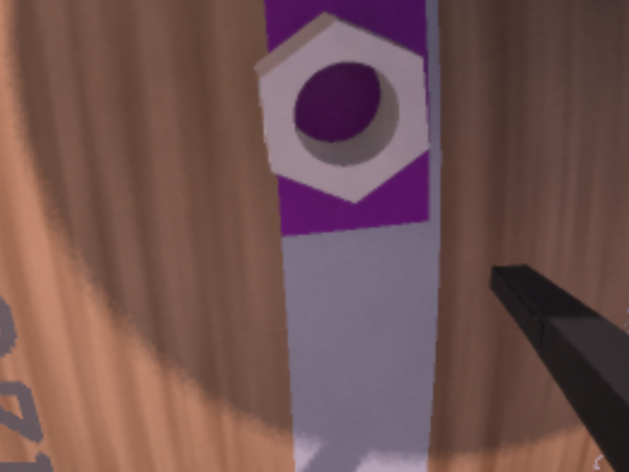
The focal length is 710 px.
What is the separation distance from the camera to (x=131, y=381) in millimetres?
140

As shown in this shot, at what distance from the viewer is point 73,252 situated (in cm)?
12.7

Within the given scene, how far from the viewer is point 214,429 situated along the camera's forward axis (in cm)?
14.7

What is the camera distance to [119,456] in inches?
5.81

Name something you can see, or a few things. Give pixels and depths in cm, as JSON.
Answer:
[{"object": "nut", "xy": [361, 151], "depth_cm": 11.7}]

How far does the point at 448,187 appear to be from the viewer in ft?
0.429

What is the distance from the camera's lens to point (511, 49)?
122 millimetres

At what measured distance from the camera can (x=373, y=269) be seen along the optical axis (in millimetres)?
136

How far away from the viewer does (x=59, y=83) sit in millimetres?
114
